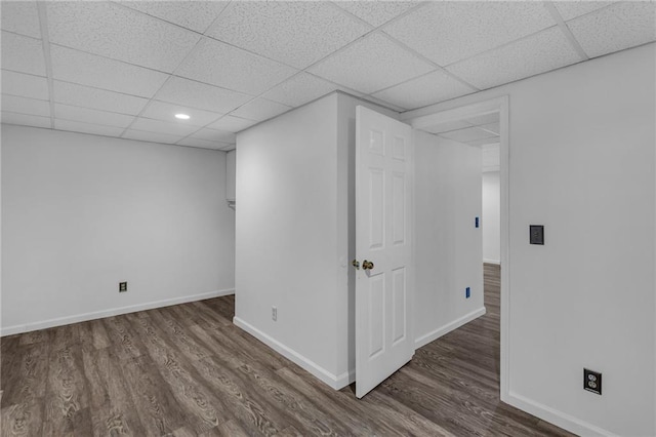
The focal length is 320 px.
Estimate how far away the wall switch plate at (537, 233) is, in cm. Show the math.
Opposite edges: (536, 224), (536, 245)
Physical size ≈ 14.0 cm
Apparent size = 245 - 224 = 21 px
Distance from the camera = focal length * physical size / apparent size = 320 * 14.0 / 21 = 213.3 cm
